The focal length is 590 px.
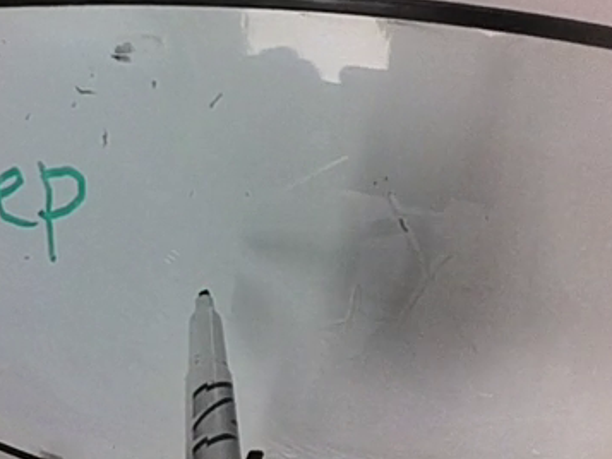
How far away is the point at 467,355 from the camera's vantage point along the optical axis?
173 millimetres

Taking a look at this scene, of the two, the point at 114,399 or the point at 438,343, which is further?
the point at 114,399

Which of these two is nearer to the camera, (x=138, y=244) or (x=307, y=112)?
(x=307, y=112)

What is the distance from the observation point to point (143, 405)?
0.21m

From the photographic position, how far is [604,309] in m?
0.16

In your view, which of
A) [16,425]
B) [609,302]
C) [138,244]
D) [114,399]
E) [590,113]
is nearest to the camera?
[590,113]

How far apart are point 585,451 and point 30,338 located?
209 mm

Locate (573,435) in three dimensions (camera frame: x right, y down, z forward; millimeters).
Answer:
(92, 69, 178)

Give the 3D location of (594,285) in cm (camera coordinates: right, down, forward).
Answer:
(8.3, 1.6, 15.6)

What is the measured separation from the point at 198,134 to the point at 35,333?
11.0cm

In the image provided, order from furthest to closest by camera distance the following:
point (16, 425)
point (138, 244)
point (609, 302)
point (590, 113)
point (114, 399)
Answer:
point (16, 425) → point (114, 399) → point (138, 244) → point (609, 302) → point (590, 113)

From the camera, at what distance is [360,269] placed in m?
0.17

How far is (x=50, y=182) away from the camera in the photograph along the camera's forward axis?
17.7cm

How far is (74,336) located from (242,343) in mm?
66

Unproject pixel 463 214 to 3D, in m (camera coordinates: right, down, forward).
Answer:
(0.042, -0.004, 0.155)

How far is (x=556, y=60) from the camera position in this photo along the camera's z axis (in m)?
0.13

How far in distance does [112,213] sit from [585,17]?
0.42m

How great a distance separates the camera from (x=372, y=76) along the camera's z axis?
0.472ft

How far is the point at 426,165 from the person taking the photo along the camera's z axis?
0.15 meters

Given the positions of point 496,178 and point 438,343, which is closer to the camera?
point 496,178

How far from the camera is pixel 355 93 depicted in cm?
14.6

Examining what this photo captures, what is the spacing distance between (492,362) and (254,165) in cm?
9.3

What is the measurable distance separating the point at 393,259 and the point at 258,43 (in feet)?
0.23
